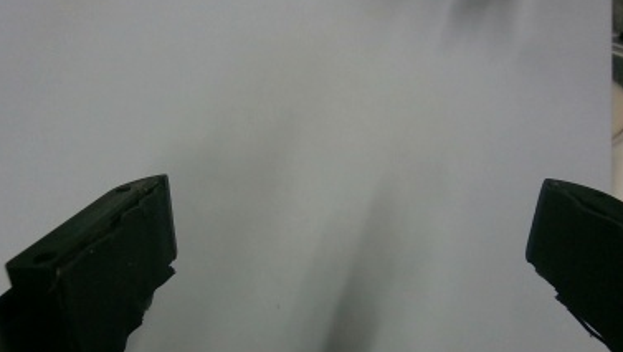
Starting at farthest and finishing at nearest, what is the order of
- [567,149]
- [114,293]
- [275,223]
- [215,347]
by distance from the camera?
[567,149], [275,223], [215,347], [114,293]

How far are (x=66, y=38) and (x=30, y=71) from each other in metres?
0.029

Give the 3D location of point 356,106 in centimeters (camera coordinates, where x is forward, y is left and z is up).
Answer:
(20.8, -2.6, 4.0)

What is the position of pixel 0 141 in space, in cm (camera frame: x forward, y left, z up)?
(19.0, 16.3, 1.8)

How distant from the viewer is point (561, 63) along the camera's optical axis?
0.231 m

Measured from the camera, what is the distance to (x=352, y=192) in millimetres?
185

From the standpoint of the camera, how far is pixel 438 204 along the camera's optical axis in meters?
0.185

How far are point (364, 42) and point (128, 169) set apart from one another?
159 mm

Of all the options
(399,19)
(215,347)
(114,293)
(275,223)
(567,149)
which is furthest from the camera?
(399,19)

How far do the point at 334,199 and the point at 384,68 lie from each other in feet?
0.305

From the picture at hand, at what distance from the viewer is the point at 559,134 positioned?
0.207 metres

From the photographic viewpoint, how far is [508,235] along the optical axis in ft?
0.591

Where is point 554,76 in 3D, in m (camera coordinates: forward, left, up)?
(0.225, -0.156, 0.063)

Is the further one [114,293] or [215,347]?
[215,347]

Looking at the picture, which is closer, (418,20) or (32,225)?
(32,225)

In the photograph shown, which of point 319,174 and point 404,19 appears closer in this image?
point 319,174

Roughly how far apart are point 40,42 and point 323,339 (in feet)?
0.777

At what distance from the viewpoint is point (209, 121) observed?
20.0 centimetres

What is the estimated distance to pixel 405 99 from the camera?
21.2 centimetres

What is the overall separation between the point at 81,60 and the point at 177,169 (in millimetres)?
98

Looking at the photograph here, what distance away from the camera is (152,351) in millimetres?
151

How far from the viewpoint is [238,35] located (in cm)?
22.7

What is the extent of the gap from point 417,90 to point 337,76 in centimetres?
4.9
